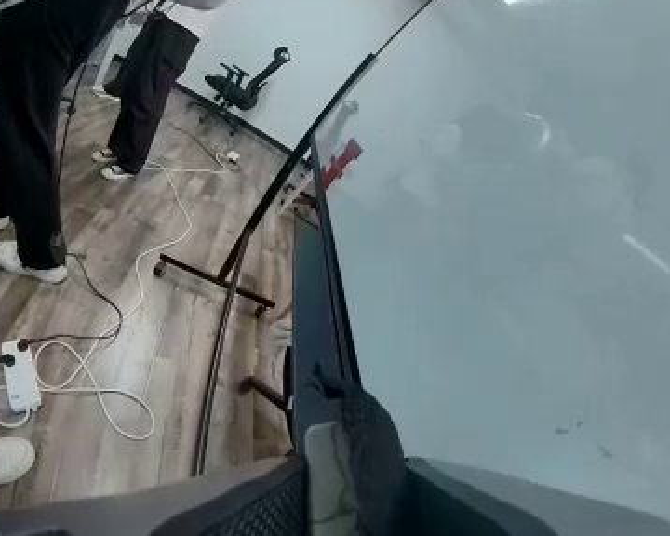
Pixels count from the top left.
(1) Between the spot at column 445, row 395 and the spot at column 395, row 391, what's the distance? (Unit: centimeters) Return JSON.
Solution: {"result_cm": 3.6}
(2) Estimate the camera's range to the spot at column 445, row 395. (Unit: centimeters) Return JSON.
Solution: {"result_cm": 12.7}
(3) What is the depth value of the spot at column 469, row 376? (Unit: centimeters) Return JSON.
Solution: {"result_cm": 12.2}
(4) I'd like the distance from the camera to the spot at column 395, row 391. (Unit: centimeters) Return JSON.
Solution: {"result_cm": 15.5}
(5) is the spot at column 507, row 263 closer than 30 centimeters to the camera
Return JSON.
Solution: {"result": true}
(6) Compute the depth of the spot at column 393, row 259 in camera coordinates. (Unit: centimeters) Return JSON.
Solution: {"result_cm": 22.5}
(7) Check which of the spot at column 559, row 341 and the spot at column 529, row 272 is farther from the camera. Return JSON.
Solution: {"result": "spot at column 529, row 272"}
